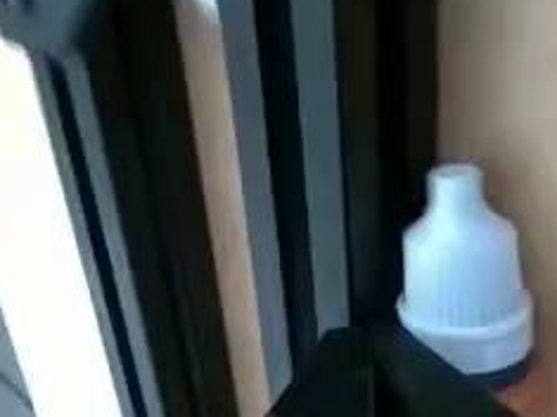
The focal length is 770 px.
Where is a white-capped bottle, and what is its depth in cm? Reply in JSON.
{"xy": [468, 278], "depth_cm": 9.8}
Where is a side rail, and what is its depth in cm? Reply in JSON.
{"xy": [316, 62], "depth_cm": 9.2}
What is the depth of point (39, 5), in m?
0.12
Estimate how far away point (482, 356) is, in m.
0.10
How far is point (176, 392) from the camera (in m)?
0.16
